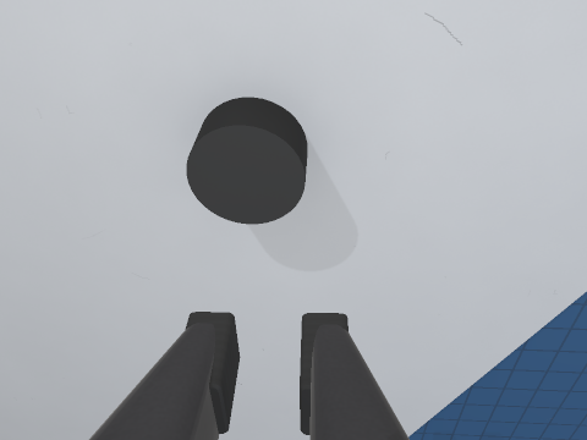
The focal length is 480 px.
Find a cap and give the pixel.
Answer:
[248, 161]

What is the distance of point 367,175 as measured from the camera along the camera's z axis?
0.18 m

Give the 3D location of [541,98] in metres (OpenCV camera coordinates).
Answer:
(0.081, -0.040, 0.157)

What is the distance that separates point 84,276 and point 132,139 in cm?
8.3

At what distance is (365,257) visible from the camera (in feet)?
0.68

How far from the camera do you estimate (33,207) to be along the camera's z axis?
0.20 meters

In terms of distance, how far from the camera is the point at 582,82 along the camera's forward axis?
152mm

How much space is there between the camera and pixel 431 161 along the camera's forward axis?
17.5 cm

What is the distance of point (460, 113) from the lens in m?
0.16

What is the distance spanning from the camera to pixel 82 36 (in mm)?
154

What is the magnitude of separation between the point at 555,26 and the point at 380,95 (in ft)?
0.18

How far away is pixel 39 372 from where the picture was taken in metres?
0.28

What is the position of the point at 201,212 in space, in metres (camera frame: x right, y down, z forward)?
(-0.037, -0.003, 0.197)

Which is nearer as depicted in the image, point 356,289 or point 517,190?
point 517,190

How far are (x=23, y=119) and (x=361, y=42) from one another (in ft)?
0.40

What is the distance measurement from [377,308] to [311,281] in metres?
0.04
